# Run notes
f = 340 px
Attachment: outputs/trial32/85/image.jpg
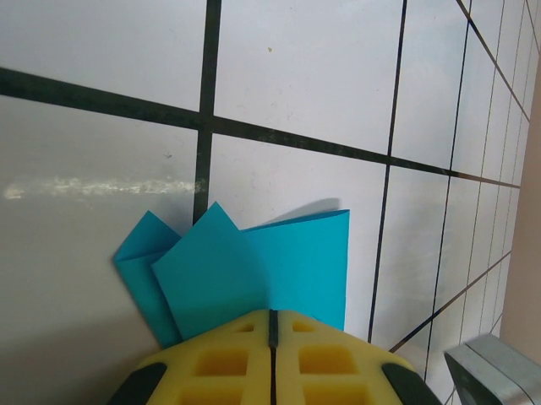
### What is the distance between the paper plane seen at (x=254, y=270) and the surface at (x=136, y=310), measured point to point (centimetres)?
2.9

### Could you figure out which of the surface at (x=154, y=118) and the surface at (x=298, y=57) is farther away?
surface at (x=298, y=57)

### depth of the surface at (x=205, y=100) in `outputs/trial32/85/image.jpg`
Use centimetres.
7.5

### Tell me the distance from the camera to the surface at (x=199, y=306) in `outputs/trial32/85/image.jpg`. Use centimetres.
7.5

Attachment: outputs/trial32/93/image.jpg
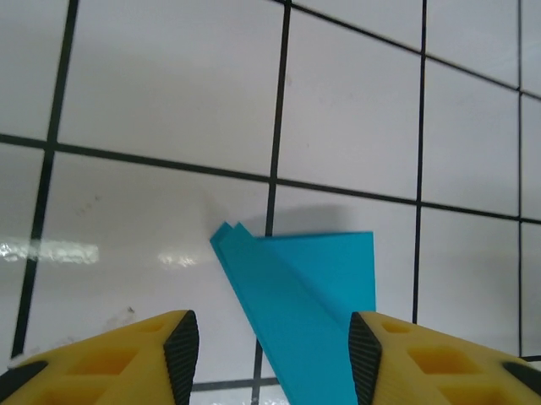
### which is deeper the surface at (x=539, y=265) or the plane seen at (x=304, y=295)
surface at (x=539, y=265)

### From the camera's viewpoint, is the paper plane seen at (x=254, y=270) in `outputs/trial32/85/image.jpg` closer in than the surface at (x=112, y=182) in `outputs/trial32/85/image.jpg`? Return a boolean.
false

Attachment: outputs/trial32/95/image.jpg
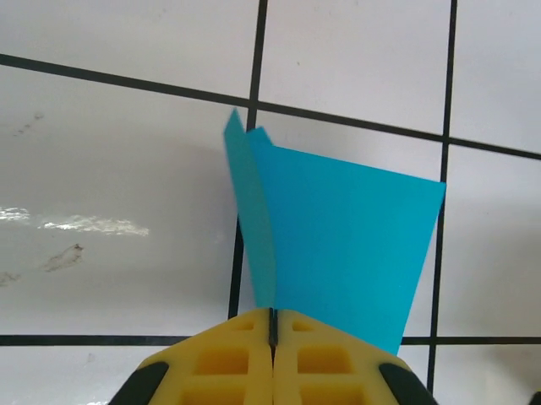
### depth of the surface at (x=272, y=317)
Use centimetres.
8.4

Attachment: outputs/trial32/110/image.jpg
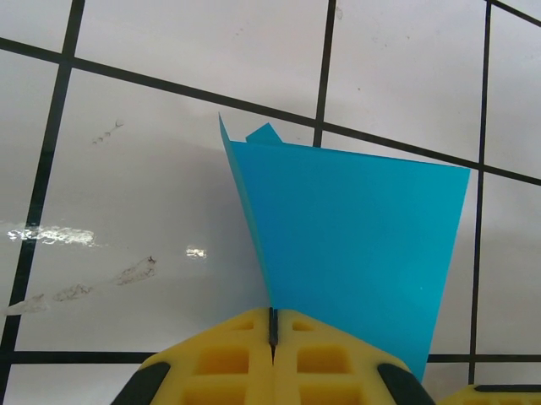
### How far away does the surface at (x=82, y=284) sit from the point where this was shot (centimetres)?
11.3

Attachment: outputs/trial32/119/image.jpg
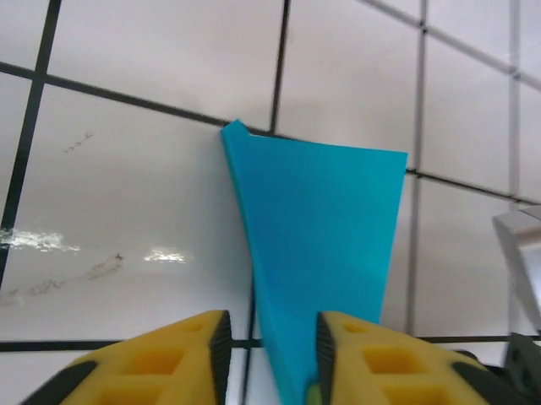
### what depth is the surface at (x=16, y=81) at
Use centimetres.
12.5

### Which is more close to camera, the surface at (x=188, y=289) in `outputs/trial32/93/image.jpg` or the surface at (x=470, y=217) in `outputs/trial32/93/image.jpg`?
surface at (x=188, y=289) in `outputs/trial32/93/image.jpg`

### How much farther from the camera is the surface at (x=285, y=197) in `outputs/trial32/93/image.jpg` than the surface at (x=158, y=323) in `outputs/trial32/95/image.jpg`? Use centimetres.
4.4

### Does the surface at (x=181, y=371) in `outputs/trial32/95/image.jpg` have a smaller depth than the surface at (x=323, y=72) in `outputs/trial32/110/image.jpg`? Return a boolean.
true

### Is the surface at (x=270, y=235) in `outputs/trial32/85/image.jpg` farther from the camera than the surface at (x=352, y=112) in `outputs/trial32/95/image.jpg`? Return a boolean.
false

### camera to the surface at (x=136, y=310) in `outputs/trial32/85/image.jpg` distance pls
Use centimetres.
6.8

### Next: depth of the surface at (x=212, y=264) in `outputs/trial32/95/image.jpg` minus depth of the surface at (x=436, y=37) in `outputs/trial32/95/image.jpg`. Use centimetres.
-3.1

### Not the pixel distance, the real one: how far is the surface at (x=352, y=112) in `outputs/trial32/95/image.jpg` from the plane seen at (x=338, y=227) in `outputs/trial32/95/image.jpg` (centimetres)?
6.1

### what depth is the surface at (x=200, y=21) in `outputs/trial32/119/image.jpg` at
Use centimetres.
15.7

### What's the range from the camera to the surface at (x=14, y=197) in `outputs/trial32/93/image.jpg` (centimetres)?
13.1

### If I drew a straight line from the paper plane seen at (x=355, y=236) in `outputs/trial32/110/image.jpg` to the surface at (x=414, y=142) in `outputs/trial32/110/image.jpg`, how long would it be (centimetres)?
8.0

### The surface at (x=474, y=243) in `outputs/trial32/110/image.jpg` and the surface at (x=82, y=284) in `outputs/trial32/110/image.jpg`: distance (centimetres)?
18.3

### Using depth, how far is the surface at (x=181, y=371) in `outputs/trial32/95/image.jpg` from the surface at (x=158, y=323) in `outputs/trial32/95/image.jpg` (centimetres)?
7.7

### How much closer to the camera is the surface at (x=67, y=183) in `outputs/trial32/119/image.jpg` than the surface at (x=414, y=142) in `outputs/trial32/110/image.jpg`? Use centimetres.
3.7

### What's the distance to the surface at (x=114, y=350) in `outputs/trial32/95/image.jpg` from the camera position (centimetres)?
12.7

